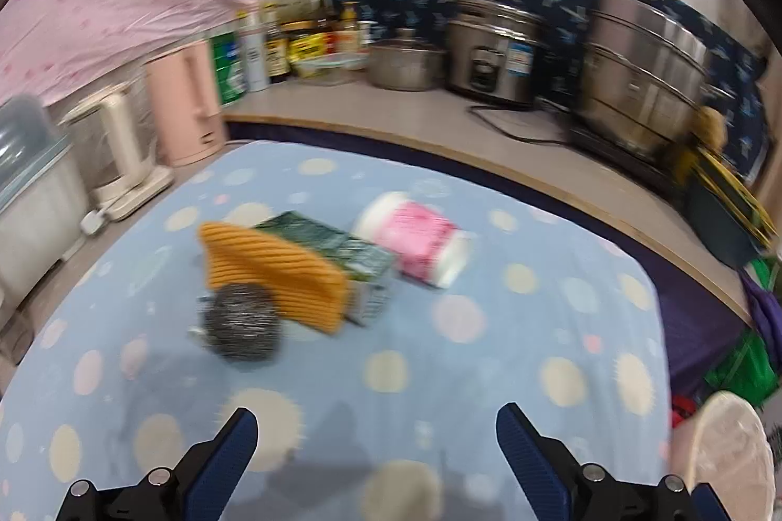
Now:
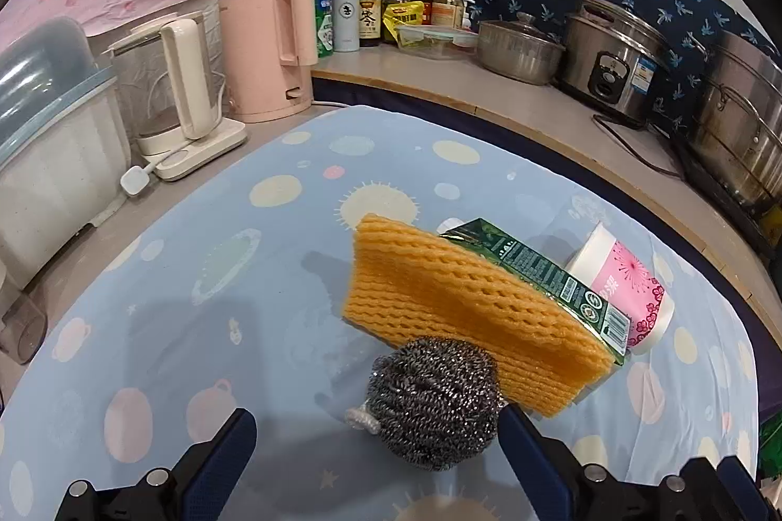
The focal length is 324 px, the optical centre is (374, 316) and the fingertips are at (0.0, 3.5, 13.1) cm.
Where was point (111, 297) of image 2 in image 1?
[78, 302]
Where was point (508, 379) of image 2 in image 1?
[289, 303]
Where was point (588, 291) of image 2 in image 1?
[351, 240]
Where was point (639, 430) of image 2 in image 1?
[445, 347]
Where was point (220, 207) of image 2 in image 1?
[147, 235]
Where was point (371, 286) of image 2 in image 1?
[218, 264]
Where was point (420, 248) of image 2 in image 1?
[229, 233]
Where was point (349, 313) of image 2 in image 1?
[211, 284]
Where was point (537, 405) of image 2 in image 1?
[315, 322]
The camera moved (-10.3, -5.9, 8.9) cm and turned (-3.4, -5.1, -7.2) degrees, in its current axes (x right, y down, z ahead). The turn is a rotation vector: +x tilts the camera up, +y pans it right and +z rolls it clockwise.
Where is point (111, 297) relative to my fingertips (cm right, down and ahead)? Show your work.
In image 1: (78, 302)
Lens distortion: too large to triangulate
Depth ≈ 19.5 cm
Right of the camera ≈ -21.0 cm
Down from the camera ≈ -1.5 cm
From the fingertips = (right, down, depth) - fingertips = (-21.0, -1.5, 19.5) - (0.0, 3.5, 13.1) = (-21.0, -5.0, 6.4) cm
Between the fingers? no
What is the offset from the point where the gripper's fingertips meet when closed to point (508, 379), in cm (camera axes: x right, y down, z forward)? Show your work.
In image 1: (289, 303)
Lens distortion: small
Without the rotation = (289, 303) rotated by (3.4, 5.1, 7.2) degrees = (322, 276)
Shift in x = 322 - 508 = -186 px
Pixels from centre = 322 - 374 = -52 px
Depth = (focal length * move right - pixels from centre * move ahead) / shift = (324 * (-10.3) - (-52) * 8.9) / (-186) = (-3337.2 - (-462.8)) / (-186) = -2874.4 / (-186) = 15.5 cm
Right of the camera ≈ 6.9 cm
Down from the camera ≈ 3.3 cm
From the fingertips = (right, down, depth) - fingertips = (6.9, 3.3, 15.5) - (0.0, 3.5, 13.1) = (6.9, -0.2, 2.4) cm
Between the fingers? no
